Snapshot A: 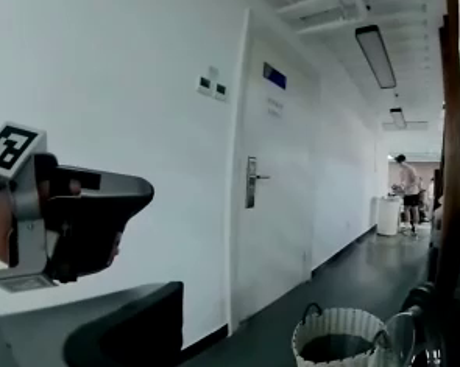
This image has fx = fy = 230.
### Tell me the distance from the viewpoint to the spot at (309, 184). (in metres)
Depth: 2.11 meters.

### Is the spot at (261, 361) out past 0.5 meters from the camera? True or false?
True

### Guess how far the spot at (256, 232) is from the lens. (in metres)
The camera is 1.61 meters from the spot at (256, 232).

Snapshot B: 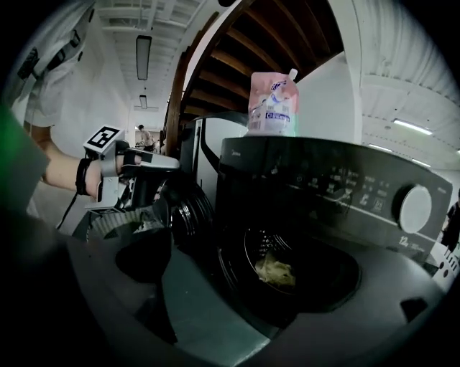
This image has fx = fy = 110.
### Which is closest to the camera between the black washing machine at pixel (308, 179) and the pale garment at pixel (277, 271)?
The black washing machine, by the look of it.

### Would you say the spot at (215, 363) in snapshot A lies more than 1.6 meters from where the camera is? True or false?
False

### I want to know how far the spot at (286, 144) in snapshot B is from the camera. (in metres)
Close to 0.19 meters.

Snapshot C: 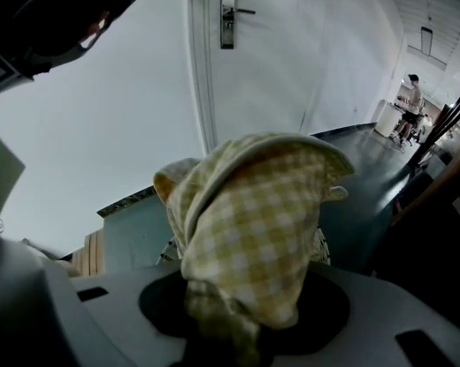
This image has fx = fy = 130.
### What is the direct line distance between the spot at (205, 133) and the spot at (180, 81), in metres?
Best guess: 0.34 meters.

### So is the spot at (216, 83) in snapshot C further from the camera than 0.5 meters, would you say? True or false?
True

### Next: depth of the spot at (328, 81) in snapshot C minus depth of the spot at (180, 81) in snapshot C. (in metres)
By about 0.29 meters.

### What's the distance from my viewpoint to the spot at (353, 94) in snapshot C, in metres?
Its depth is about 1.13 meters.

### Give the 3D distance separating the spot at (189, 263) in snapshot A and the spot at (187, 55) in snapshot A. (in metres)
Around 1.07 meters.

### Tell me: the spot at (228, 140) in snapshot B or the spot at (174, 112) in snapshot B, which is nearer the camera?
Looks like the spot at (228, 140) in snapshot B.

